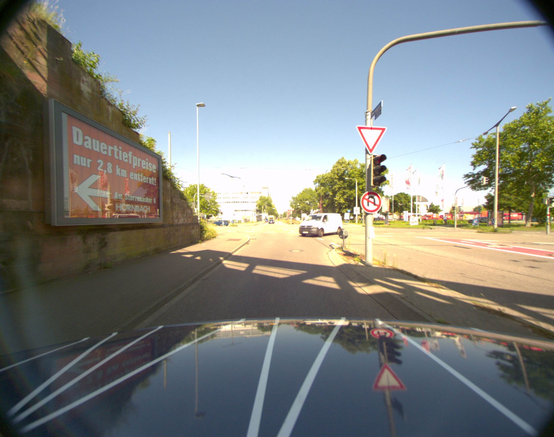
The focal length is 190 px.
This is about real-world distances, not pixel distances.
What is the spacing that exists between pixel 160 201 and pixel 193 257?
2.78 m

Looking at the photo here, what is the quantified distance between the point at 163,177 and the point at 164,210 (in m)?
1.50

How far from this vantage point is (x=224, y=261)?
750cm

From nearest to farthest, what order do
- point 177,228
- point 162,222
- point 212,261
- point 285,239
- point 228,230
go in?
1. point 212,261
2. point 162,222
3. point 177,228
4. point 285,239
5. point 228,230

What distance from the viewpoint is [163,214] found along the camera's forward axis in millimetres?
8547

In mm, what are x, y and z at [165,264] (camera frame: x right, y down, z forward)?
(-4016, 1561, 6927)

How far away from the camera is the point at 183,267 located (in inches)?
258

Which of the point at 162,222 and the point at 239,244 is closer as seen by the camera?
the point at 162,222

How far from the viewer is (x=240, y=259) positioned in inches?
327

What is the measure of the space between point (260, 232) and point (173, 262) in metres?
16.0

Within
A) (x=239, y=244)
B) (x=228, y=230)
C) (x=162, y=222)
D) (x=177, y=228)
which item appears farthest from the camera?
(x=228, y=230)

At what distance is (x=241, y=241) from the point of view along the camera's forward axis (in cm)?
1345

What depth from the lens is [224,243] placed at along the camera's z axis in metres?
12.5

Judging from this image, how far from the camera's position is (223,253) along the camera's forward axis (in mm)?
8898

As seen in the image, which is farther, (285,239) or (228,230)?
(228,230)

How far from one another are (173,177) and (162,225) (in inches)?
103

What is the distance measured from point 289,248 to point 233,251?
3284 millimetres

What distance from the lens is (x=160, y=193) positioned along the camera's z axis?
26.8ft

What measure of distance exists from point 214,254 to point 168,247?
229 centimetres

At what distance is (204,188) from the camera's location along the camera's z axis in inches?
3037

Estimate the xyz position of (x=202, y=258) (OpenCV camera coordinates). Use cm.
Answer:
(-305, 155, 785)

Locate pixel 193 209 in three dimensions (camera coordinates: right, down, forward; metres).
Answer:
(-5.31, -0.71, 12.17)
